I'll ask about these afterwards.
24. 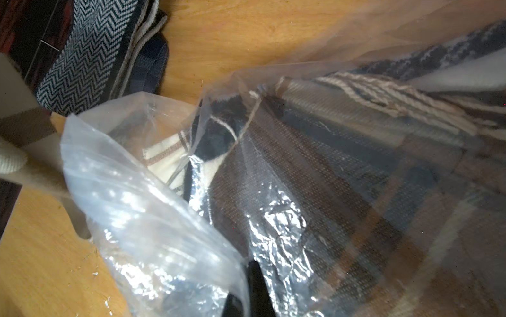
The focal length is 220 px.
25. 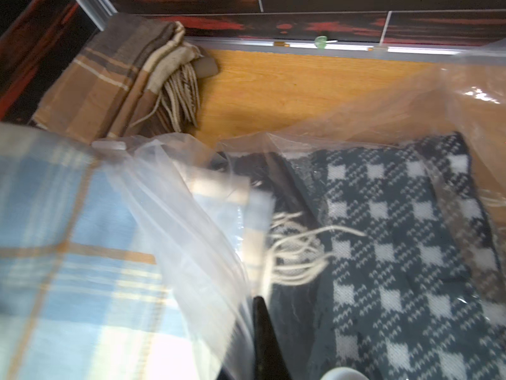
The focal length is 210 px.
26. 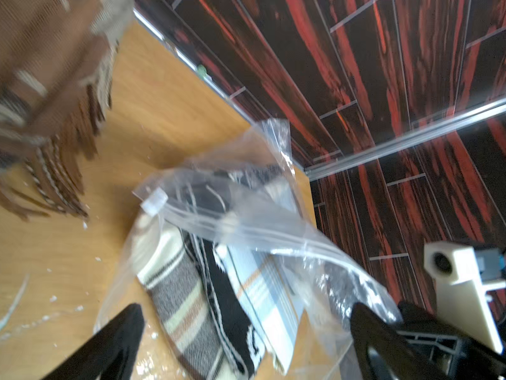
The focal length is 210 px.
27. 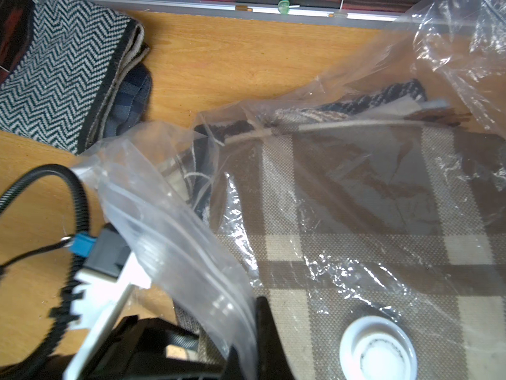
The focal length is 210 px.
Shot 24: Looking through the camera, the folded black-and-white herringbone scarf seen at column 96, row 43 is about 12.9 inches away.
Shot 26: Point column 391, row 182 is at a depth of 30.5 inches.
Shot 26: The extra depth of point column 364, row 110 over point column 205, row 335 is 14.7 inches.
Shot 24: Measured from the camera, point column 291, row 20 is 11.6 inches away.
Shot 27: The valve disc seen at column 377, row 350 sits 6.3 inches from the camera.
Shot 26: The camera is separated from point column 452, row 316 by 8.5 inches.
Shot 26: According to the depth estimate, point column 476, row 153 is 26.2 inches from the camera.
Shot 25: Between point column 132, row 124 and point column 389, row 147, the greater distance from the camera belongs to point column 132, row 124.
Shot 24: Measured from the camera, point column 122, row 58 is 12.0 inches away.
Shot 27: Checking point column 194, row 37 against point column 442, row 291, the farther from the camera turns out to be point column 194, row 37.
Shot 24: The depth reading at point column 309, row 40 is 11.0 inches.
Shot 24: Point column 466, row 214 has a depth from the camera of 4.9 inches.
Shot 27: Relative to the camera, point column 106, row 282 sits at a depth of 5.1 inches.
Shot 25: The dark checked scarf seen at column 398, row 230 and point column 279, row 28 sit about 16.2 inches from each other.
